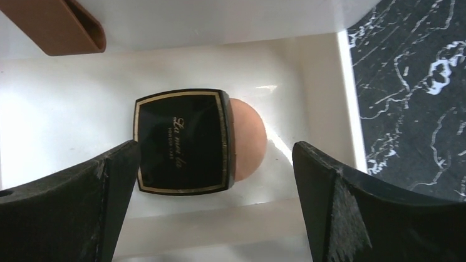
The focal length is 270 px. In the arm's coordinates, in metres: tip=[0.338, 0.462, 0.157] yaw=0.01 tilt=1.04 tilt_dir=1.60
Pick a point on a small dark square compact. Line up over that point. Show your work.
Small dark square compact: pixel (183, 130)
Going straight down, the gripper lands at: (216, 147)
Gap right in the picture ≈ -0.021 m
Gap up in the picture ≈ 0.011 m
Picture right, in the arm's axes = (cos(yaw), sin(yaw)) = (cos(0.01), sin(0.01)) = (1.000, 0.010)
Picture up, in the arm's axes = (-sin(yaw), cos(yaw)) = (-0.010, 1.000)
Move = gap right * picture right + gap up * picture up = -0.021 * (1.000, 0.010) + 0.011 * (-0.010, 1.000) = (-0.021, 0.011) m
New position = tip + move = (0.338, 0.462) + (-0.021, 0.011) = (0.317, 0.473) m
Distance to move = sqrt((-0.021)^2 + 0.011^2) = 0.024 m
Lined up before moving (within 0.02 m)? 0.024 >= 0.02, so no
